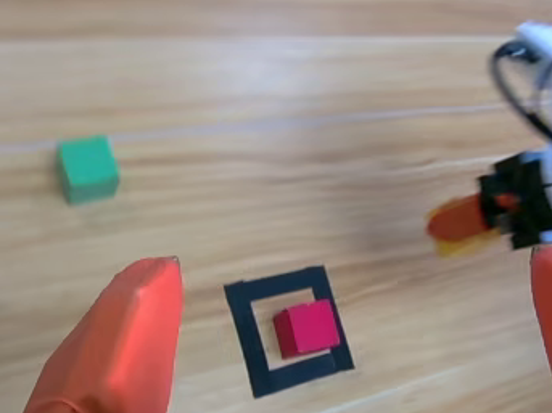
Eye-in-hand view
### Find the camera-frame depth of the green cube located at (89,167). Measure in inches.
Somewhere near 20.0 in.

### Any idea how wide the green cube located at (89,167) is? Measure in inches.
About 2.0 in.

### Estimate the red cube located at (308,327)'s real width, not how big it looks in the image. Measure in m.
It's about 0.052 m across.

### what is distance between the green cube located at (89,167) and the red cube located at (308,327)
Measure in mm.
Looks like 223 mm.

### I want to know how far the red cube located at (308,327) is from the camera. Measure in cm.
Approximately 54.3 cm.

